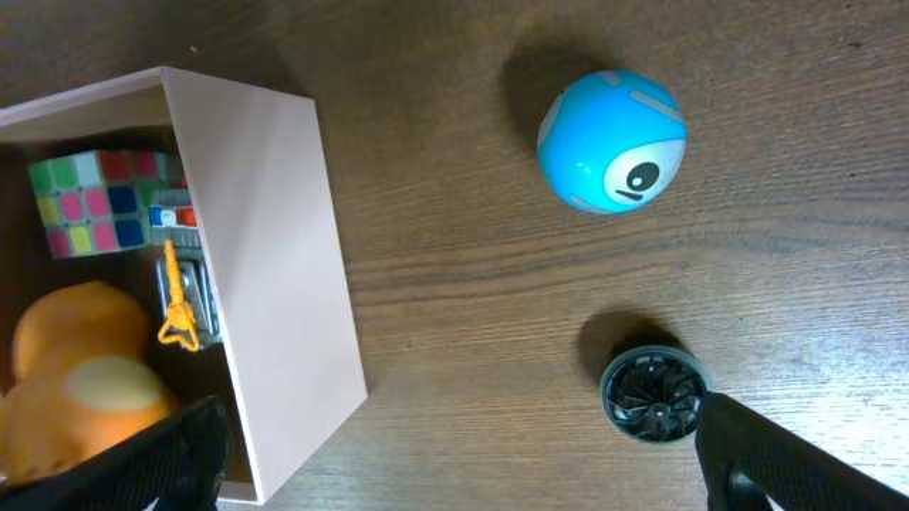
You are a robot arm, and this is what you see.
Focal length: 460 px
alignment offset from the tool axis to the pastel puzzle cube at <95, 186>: left: 0.196 metres, then up: 0.000 metres
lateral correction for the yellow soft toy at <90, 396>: left
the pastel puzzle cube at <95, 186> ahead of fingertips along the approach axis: 0.171 metres
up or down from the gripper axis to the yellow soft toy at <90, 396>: down
